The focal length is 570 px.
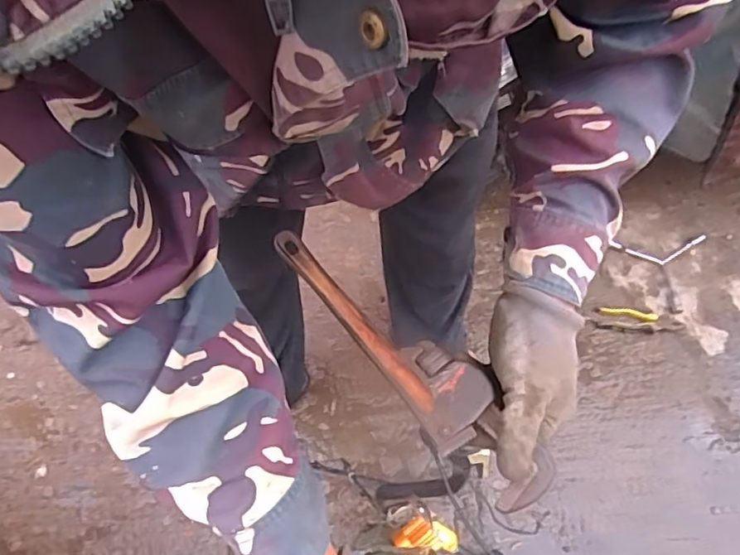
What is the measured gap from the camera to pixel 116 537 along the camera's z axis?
113.4cm

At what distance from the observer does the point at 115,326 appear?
341 millimetres

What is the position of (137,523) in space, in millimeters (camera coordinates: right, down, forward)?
(-469, 494, 1147)

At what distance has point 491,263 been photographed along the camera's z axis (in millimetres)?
1401

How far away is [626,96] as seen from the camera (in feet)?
1.297

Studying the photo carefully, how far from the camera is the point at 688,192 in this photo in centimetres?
144.1

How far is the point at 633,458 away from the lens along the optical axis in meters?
1.167

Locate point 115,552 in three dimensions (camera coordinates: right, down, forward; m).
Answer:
(-0.498, 0.538, 1.116)

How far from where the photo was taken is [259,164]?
1.850 ft

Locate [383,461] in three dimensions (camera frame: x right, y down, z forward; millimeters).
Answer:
(27, 377, 1165)

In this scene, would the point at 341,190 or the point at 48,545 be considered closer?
the point at 341,190

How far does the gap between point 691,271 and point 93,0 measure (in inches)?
57.51

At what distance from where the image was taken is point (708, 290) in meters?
1.337

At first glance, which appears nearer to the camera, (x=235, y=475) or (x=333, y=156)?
(x=235, y=475)

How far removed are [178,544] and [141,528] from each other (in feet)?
0.290

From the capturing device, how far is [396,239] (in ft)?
3.064

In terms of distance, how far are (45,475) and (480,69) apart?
1.184m

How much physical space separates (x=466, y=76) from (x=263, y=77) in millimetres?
362

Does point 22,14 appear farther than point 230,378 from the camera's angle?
No

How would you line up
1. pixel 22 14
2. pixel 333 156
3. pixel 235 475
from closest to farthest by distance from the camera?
pixel 22 14 < pixel 235 475 < pixel 333 156

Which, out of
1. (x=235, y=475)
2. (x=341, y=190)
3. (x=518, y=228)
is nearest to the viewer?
(x=235, y=475)

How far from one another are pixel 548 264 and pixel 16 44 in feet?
1.131

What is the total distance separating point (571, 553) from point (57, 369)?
117.1 cm
